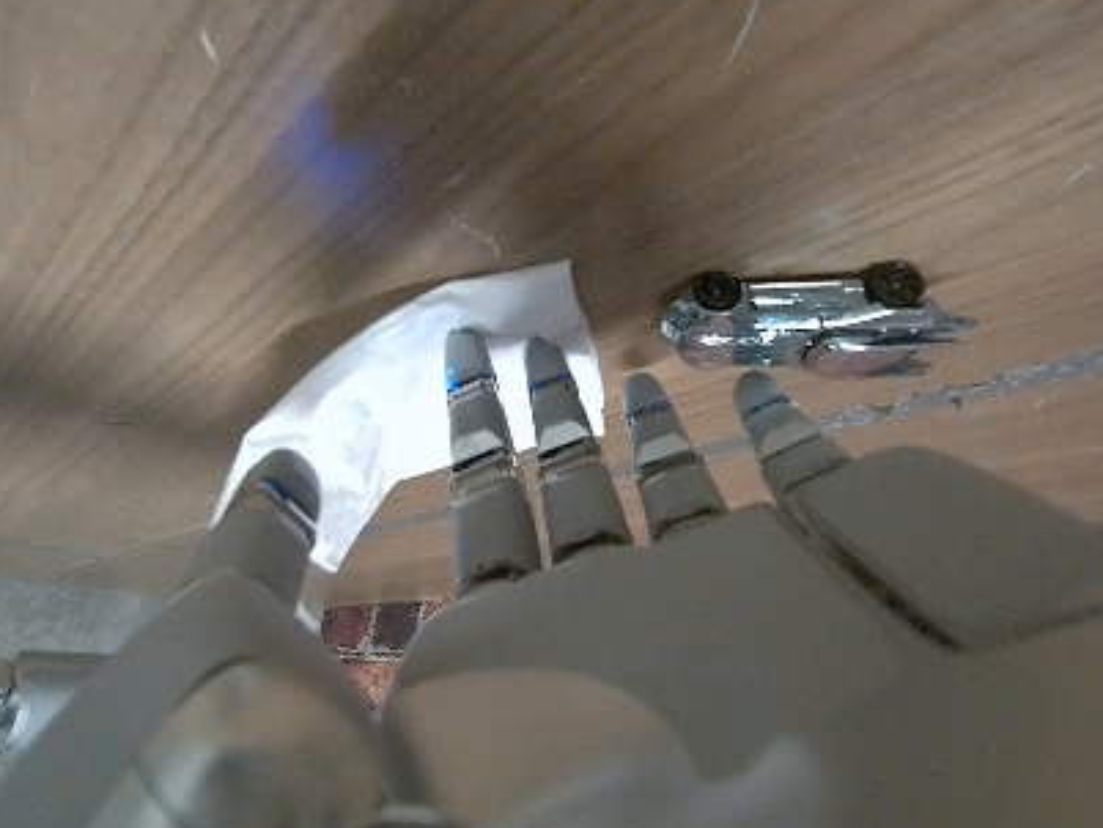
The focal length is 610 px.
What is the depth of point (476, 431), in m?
0.13
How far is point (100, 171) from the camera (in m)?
0.14
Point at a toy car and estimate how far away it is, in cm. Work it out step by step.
Position in the image: (810, 313)
Opposite edges: (815, 276), (819, 371)
Span in pixels = √((819 - 815)² + (371 - 276)²) = 95 px
Real span ≈ 2.5 cm
Depth = focal length · real span / span in pixels = 610 · 2.5 / 95 = 16.1 cm
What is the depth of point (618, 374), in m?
0.22
